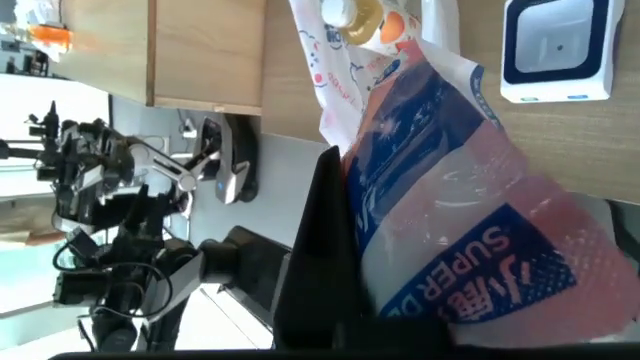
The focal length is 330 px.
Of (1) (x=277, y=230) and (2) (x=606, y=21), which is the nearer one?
(2) (x=606, y=21)

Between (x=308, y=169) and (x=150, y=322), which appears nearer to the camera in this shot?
(x=150, y=322)

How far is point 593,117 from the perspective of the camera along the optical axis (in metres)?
0.341

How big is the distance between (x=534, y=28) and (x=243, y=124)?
1.739 meters

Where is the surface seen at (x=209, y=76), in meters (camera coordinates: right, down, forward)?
(-0.245, -0.231, 0.737)

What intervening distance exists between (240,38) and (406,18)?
1.458ft

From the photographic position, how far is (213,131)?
201.8 cm

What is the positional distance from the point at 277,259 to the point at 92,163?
1.166 metres

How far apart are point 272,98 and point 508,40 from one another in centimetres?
51.6

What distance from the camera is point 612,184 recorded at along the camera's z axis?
33.1 centimetres

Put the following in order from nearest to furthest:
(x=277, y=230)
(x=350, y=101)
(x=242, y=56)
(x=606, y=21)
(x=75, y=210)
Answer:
(x=606, y=21) < (x=350, y=101) < (x=242, y=56) < (x=75, y=210) < (x=277, y=230)

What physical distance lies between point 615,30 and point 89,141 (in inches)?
76.06

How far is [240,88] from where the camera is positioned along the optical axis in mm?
792

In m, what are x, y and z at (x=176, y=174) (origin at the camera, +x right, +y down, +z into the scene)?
(-0.804, -0.023, 1.853)

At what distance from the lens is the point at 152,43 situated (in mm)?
651

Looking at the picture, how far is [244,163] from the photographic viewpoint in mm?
1943

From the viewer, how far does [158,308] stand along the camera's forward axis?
55.9cm

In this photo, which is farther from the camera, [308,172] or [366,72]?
[308,172]

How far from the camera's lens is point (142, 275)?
551 millimetres

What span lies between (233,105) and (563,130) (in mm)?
659

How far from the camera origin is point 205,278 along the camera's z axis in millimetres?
627

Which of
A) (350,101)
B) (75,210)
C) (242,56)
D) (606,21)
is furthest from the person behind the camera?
(75,210)

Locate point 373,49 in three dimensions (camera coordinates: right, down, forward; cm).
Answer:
(7.7, -17.9, 45.2)
